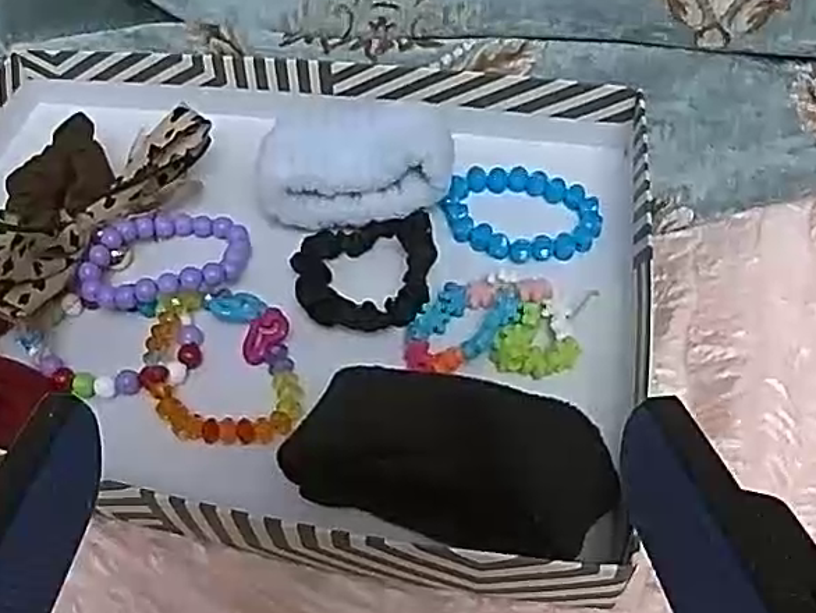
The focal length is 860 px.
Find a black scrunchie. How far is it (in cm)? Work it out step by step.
Pixel: (312, 265)
Endpoints: (295, 293), (434, 263)
Size in the image = √((434 − 295)² + (293 − 263)²) = 142 px
Actual size ≈ 5.6 cm
Depth = focal length × actual size / size in the image = 860 × 5.6 / 142 = 33.9 cm
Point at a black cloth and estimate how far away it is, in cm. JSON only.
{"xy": [482, 466], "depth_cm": 24.6}
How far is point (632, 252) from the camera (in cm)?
32.3
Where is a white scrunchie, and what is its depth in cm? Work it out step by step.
Pixel: (343, 163)
Endpoints: (257, 174), (452, 153)
Size in the image = √((452 − 257)² + (174 − 153)²) = 196 px
Actual size ≈ 8.1 cm
Depth = focal length × actual size / size in the image = 860 × 8.1 / 196 = 35.5 cm
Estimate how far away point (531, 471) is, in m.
0.24
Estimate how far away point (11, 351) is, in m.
0.33
